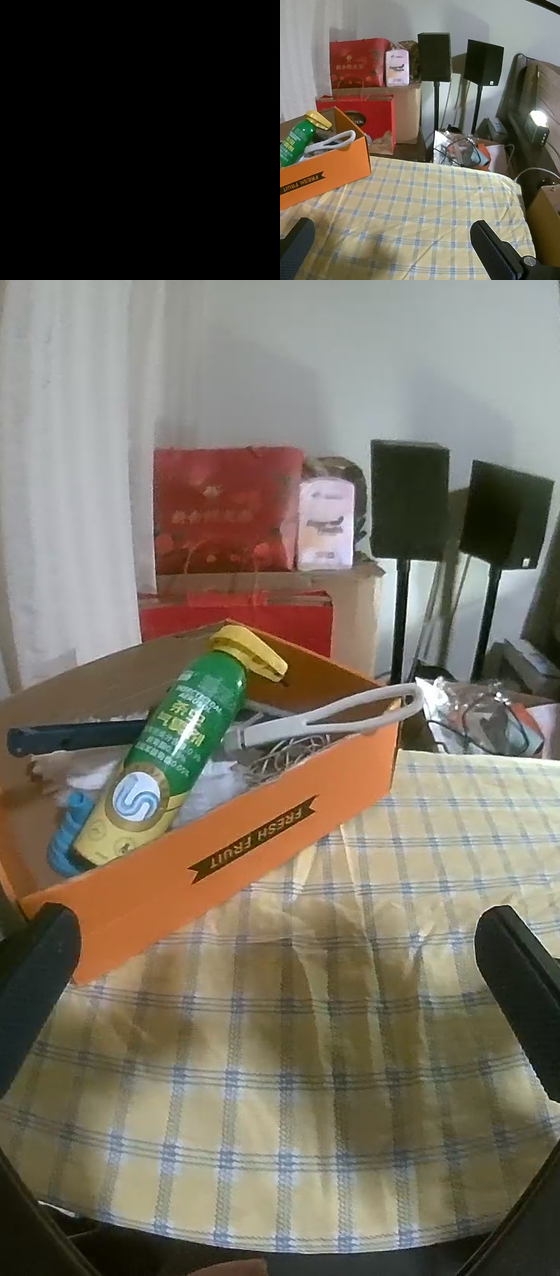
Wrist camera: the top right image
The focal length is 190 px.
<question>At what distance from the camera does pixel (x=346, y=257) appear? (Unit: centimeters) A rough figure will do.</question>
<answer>23</answer>
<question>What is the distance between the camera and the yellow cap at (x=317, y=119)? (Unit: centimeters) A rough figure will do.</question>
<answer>36</answer>
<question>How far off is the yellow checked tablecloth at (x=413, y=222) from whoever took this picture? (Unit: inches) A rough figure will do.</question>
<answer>12</answer>
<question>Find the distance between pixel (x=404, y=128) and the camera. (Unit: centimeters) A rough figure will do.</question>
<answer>85</answer>
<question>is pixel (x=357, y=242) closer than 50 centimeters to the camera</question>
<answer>yes</answer>
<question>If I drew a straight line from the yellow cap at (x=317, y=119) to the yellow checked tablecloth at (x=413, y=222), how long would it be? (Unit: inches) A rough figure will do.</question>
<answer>11</answer>
